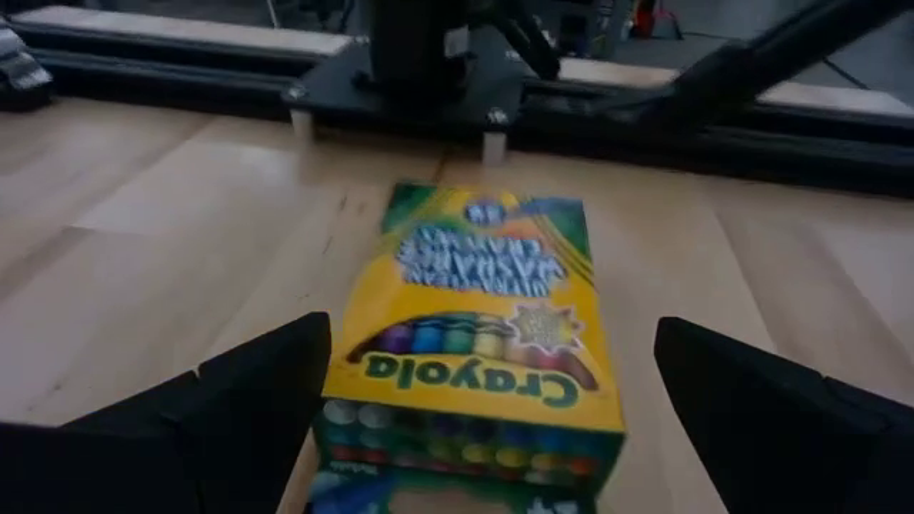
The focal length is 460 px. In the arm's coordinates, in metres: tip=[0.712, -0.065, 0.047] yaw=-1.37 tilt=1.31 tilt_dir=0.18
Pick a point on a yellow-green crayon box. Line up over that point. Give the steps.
Yellow-green crayon box: pixel (471, 391)
Spot straight below the gripper: (499, 363)
Error right in the picture ≈ -0.007 m
Error up in the picture ≈ -0.009 m
Picture right, in the arm's axes = (cos(yaw), sin(yaw)) = (cos(-1.37), sin(-1.37)) = (0.199, -0.980)
Picture up, in the arm's axes = (-sin(yaw), cos(yaw)) = (0.980, 0.199)
Move = error right × picture right + error up × picture up = -0.007 × (0.199, -0.980) + (-0.009) × (0.980, 0.199) = (-0.010, 0.005) m
Target = tip + move = (0.712, -0.065) + (-0.010, 0.005) = (0.702, -0.060) m
Length of the move = √((-0.010)² + 0.005²) = 0.011 m
Already lined up (within 0.02 m)? 0.011 < 0.02, so yes
